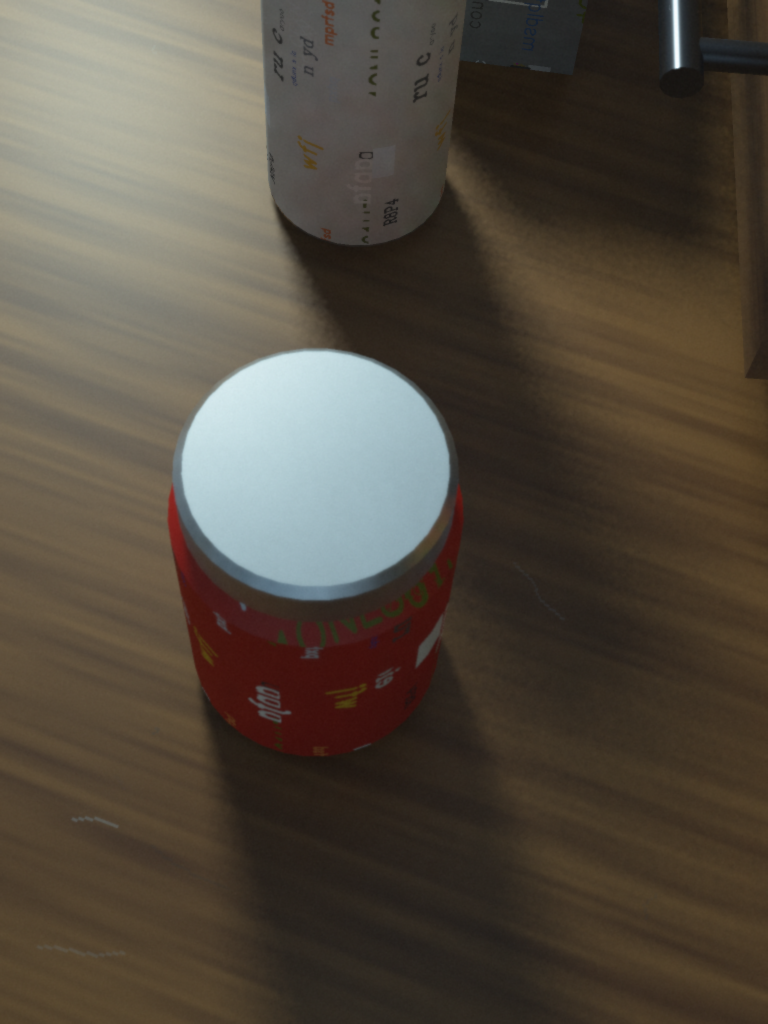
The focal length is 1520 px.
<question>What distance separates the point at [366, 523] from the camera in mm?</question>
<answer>297mm</answer>
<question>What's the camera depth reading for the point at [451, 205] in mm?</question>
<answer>456mm</answer>
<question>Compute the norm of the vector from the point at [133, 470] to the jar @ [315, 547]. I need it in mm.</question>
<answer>130mm</answer>
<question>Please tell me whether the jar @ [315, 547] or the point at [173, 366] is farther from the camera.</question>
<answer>The point at [173, 366]</answer>
